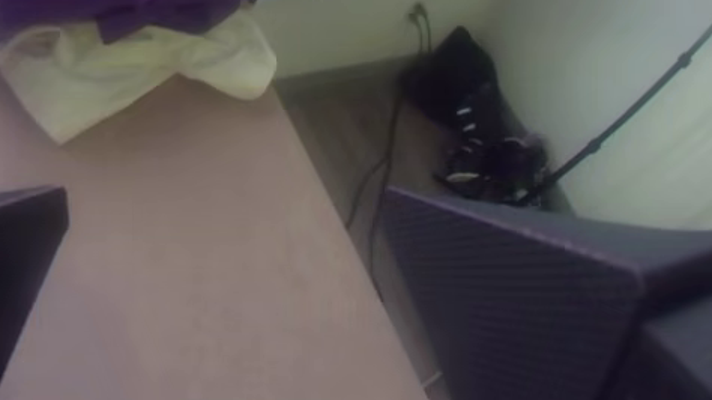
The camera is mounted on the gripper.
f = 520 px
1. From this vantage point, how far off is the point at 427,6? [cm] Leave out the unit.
145.5
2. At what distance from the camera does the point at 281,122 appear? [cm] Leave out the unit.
45.5
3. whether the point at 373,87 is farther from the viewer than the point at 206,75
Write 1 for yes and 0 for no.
1
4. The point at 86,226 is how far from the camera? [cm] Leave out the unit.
34.5
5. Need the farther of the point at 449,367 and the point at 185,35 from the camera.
point at 185,35
